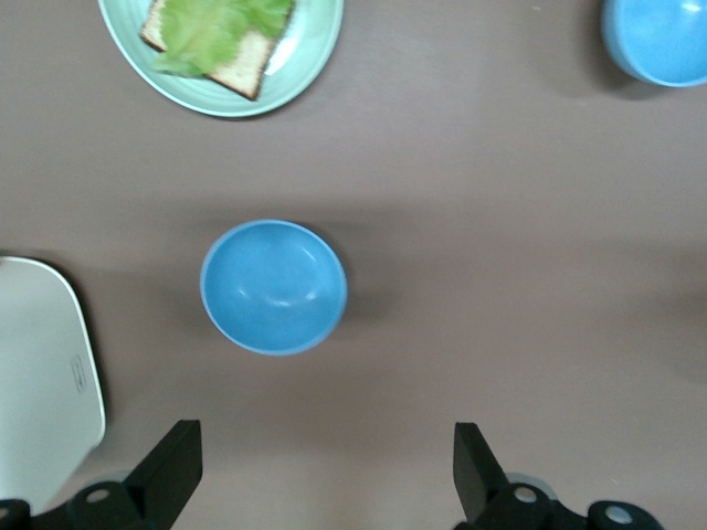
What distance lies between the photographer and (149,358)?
0.479 metres

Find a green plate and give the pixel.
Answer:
[315, 45]

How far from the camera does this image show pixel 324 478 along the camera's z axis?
0.545m

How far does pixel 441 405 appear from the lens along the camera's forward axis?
522mm

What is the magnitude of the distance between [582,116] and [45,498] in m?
0.623

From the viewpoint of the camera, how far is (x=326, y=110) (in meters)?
0.410

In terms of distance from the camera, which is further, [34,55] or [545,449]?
[545,449]

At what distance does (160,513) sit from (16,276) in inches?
15.21

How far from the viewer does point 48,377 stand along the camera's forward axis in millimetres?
383

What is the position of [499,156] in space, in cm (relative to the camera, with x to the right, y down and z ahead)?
(14.5, -11.5, 43.4)

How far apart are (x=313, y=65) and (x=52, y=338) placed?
34.9 centimetres

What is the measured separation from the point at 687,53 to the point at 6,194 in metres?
0.663

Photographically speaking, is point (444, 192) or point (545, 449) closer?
point (444, 192)

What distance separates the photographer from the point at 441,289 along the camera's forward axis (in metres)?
0.475

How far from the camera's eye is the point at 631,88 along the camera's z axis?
421mm

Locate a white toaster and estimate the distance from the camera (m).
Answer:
(45, 375), 0.379 m

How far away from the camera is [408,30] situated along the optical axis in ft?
1.291

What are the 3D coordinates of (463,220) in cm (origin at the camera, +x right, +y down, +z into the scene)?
(11.2, -5.2, 45.2)

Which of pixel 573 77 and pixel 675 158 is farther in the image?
pixel 675 158
